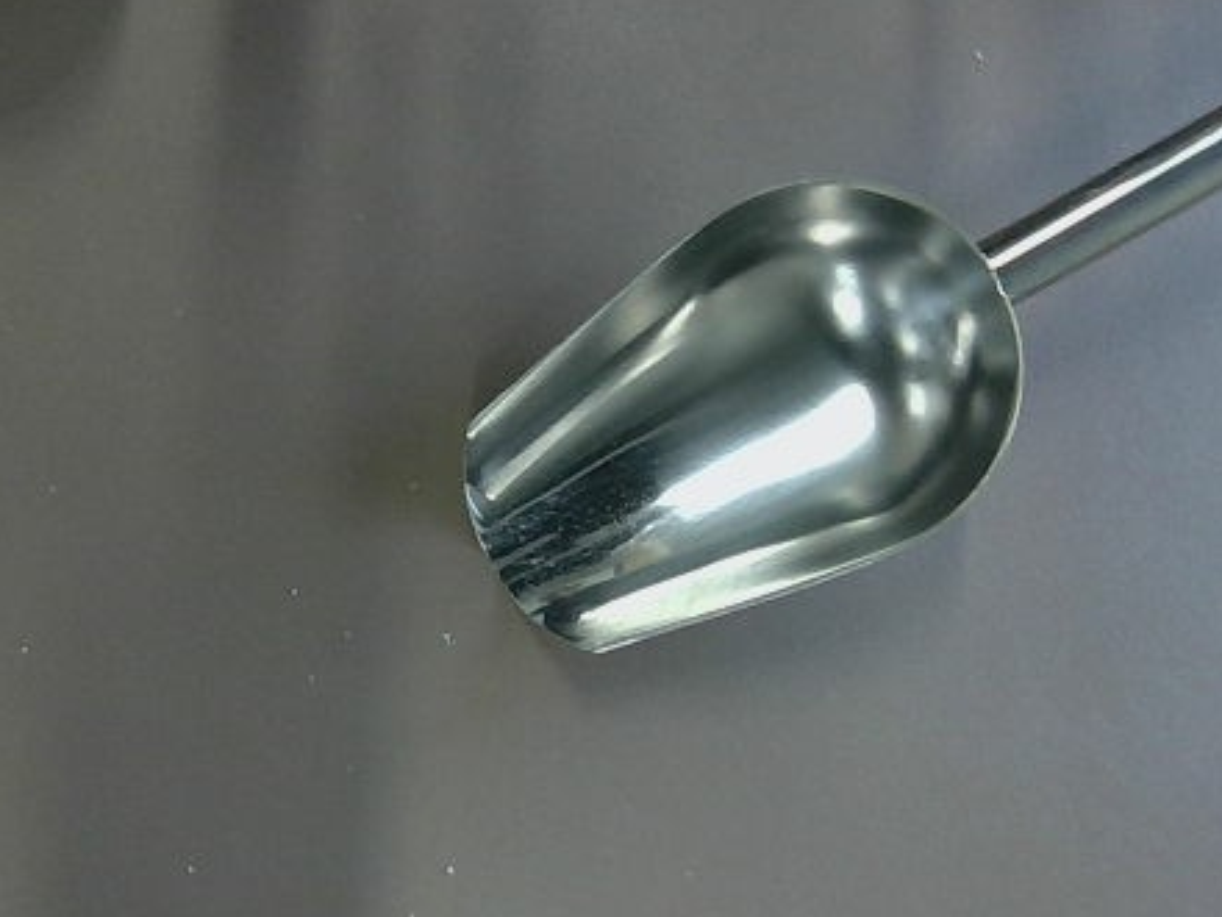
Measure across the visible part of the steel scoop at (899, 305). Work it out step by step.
Real size ~ 8.2 cm
Edges: (812, 184), (1001, 448)
Apparent size = sqrt((1001 - 812)**2 + (448 - 184)**2) = 325 px
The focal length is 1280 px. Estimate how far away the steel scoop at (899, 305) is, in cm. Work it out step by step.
Depth = focal length * real size / apparent size = 1280 * 8.2 / 325 = 32.3 cm
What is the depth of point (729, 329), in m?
0.335
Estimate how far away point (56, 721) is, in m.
0.350
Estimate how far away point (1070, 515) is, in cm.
36.2
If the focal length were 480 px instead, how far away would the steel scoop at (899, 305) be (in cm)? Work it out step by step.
Depth = focal length * real size / apparent size = 480 * 8.2 / 325 = 12.1 cm
